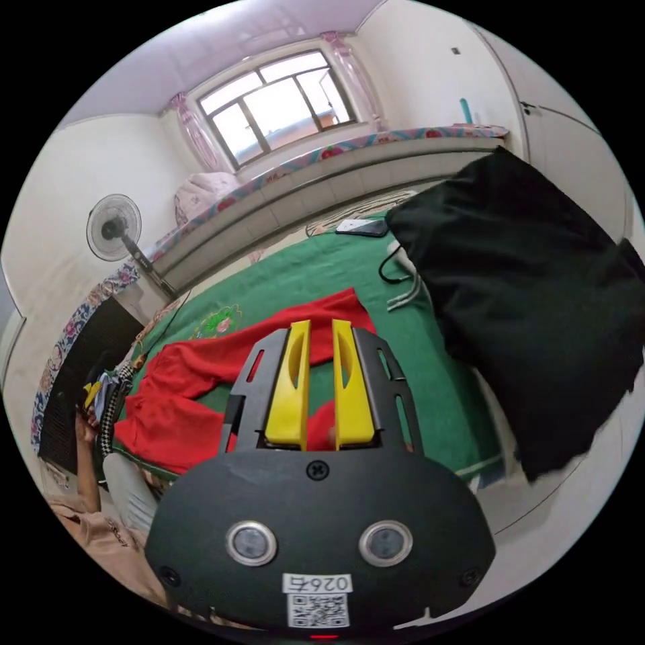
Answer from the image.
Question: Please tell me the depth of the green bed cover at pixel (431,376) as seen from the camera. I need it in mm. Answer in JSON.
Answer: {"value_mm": 233}

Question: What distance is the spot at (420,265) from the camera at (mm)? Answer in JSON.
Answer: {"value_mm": 214}

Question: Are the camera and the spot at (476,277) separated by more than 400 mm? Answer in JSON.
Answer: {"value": false}

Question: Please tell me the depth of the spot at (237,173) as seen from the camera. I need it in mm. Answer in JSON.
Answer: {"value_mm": 2371}

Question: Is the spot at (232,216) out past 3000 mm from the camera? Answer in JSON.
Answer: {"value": false}

